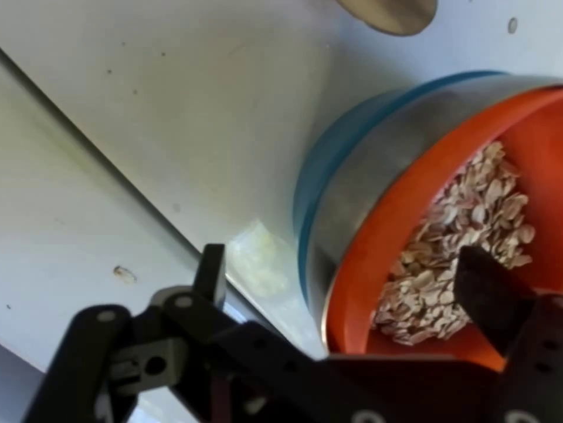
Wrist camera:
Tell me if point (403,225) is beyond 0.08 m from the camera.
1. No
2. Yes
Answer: 2
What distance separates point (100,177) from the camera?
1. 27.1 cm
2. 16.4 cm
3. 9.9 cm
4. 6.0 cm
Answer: 2
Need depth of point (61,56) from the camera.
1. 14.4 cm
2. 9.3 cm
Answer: 1
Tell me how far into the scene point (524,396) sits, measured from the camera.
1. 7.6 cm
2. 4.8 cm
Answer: 1
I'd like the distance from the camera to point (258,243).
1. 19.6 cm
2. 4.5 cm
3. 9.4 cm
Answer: 1
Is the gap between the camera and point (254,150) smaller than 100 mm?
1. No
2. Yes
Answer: 1
